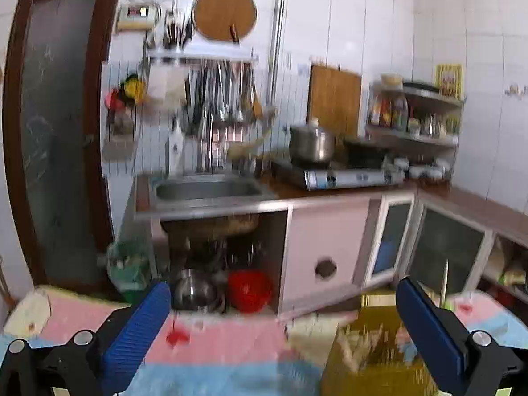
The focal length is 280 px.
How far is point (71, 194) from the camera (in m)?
1.179
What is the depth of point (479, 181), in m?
1.631
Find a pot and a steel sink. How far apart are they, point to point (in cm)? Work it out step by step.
Pot: at (310, 142), depth ≈ 131.4 cm
Steel sink: at (205, 189), depth ≈ 117.7 cm
Difference across the image ≈ 52.8 cm
Depth difference = 131.4 − 117.7 = 13.7 cm
Straight-line distance = √(difference across the image² + depth difference²) = √(52.8² + 13.7²) = 54.5 cm
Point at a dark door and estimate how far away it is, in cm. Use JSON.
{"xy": [55, 142], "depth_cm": 105.2}
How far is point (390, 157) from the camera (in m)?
2.090
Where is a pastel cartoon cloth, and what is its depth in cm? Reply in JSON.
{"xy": [215, 387], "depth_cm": 30.9}
